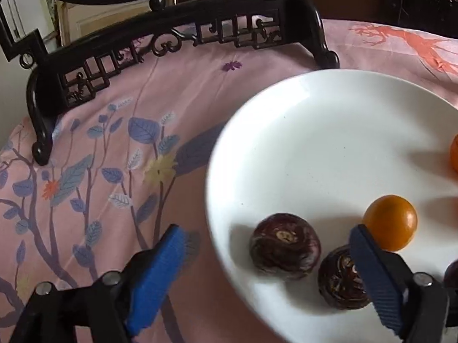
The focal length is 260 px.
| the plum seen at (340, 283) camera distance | 124 millimeters. |
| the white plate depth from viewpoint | 220 millimeters. |
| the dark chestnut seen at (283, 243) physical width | 41 millimeters. |
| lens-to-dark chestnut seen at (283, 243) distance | 139 millimeters. |
